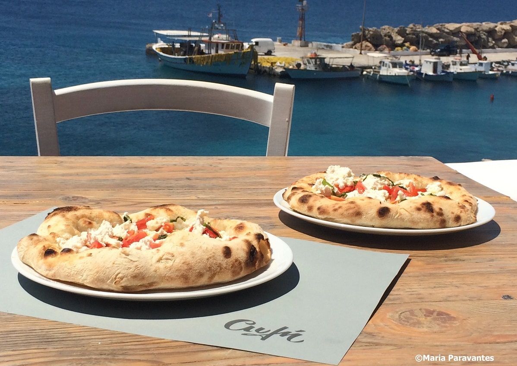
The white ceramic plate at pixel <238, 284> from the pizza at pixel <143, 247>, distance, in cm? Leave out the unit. 11.4
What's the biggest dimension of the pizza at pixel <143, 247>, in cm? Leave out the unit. 28.1
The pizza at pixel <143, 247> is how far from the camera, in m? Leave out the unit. 0.986
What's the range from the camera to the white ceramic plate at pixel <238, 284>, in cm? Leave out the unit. 98.4
